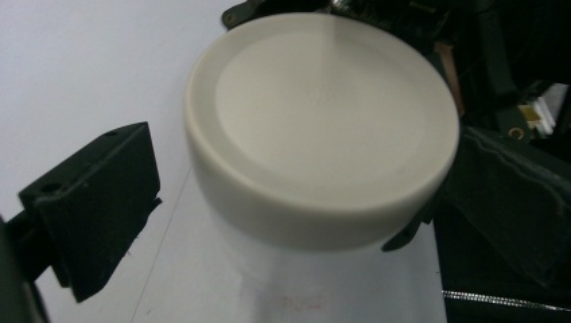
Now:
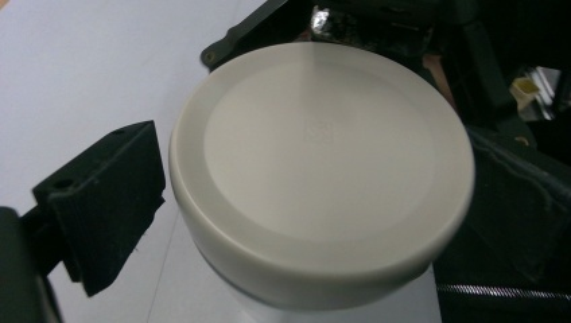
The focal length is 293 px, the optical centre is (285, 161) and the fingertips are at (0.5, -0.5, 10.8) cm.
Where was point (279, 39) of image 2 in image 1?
[299, 9]
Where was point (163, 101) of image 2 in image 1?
[172, 87]
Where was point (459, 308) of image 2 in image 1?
[464, 316]
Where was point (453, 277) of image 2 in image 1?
[460, 286]
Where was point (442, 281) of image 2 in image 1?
[449, 289]
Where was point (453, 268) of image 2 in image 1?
[460, 276]
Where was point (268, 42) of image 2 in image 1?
[289, 9]
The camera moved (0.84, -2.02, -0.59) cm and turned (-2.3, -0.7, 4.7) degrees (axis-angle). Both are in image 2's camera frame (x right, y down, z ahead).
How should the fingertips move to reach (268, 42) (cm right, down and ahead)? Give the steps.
Same point in image 1: (289, 9)
Lens distortion: small
Corrected for the turn = (289, 9) rotated by (2.3, 0.7, -4.7) degrees = (279, -6)
Shift in y = -6 − 42 = -48 px
Pixels from centre = -6 − 161 = -167 px
Depth = (focal length × move down − pixels from centre × move ahead) / shift = (293 × (-2.02) − (-167) × (-0.59)) / (-48) = (-591.86 − 98.53) / (-48) = -690.39 / (-48) = 14.4 cm
Right of the camera = (x − centre x) × depth / focal length = (268 − 285) × 14.4 / 293 = -0.8 cm
Down from the camera = (y − centre y) × depth / focal length = (42 − 161) × 14.4 / 293 = -5.8 cm
Offset = (right, down, depth) − fingertips = (-0.8, -5.8, 14.4) − (0.5, -0.5, 10.8) = (-1.3, -5.3, 3.6) cm
If I closed now, would that point be between the fingertips? no
